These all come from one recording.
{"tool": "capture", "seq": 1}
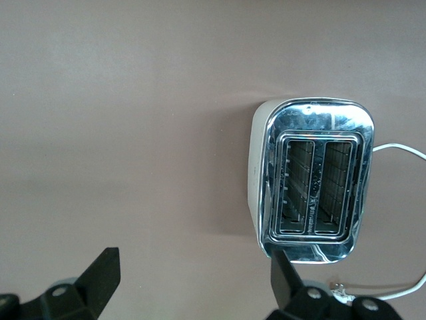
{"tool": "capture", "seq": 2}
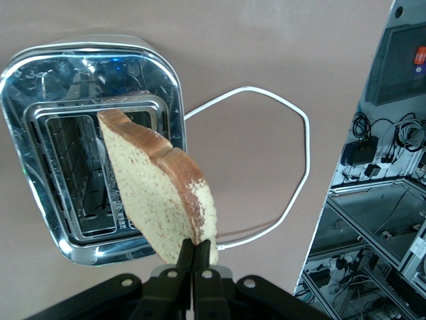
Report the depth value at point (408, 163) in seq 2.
Depth: 1801 millimetres.
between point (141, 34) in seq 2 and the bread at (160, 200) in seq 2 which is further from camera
It's point (141, 34) in seq 2.
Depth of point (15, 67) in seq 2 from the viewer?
Maybe 197 millimetres.
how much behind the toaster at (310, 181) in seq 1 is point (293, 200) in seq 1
Point (293, 200) in seq 1 sits 68 millimetres further back.
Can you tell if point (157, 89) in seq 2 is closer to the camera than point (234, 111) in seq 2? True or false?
true
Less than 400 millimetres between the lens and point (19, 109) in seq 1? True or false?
false
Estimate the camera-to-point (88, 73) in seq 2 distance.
Maybe 212 millimetres.
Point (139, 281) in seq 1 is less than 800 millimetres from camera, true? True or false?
true
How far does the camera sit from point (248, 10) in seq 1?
Approximately 479 millimetres.
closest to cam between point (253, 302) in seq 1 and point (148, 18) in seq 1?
Should be point (148, 18) in seq 1.
